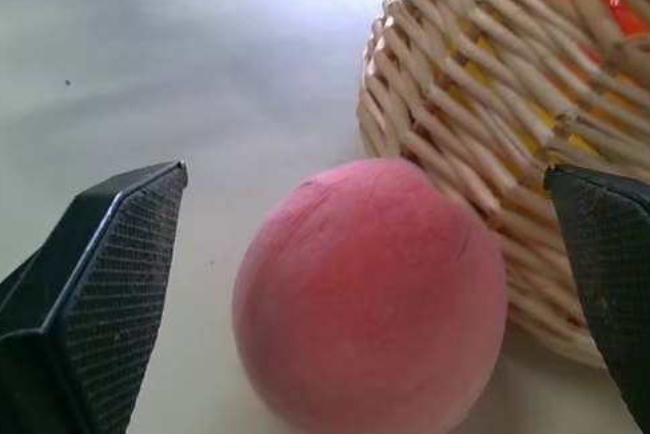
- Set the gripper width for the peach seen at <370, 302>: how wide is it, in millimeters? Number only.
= 63
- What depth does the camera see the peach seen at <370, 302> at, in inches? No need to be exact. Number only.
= 4
